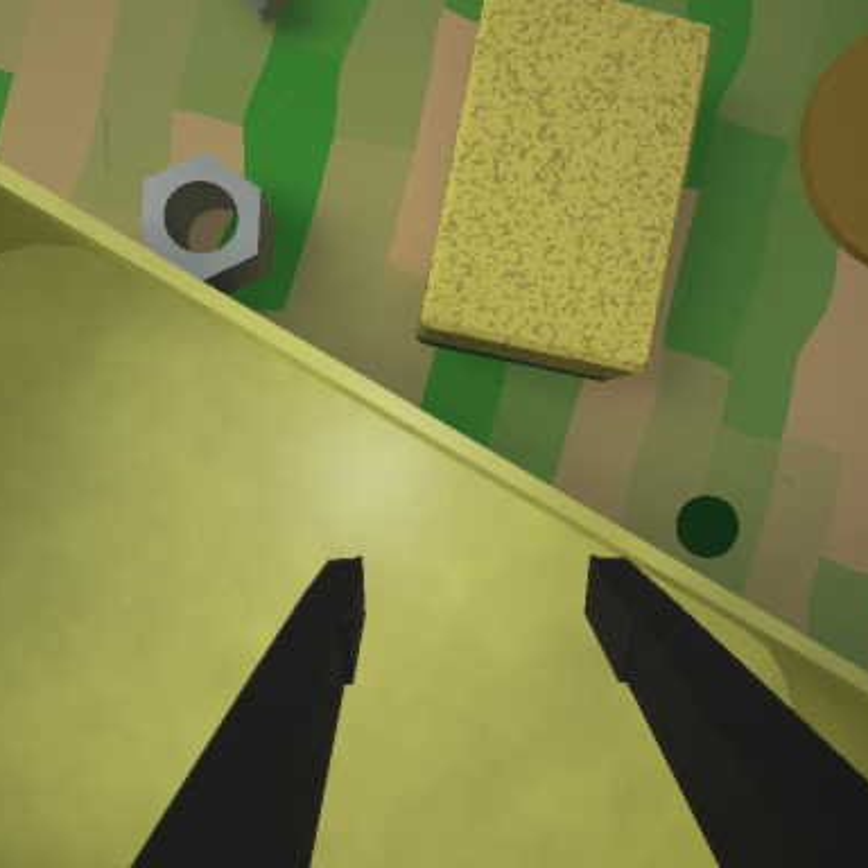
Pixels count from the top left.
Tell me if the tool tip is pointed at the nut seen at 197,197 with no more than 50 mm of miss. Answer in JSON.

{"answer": false}

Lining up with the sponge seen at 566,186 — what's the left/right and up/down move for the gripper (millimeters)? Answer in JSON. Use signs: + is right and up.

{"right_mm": 29, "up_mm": 85}

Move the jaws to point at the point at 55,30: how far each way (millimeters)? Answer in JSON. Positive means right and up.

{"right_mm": -125, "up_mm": 135}

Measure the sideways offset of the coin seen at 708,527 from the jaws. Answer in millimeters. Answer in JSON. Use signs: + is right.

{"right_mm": 85}

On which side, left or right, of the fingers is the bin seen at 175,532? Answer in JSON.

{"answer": "left"}

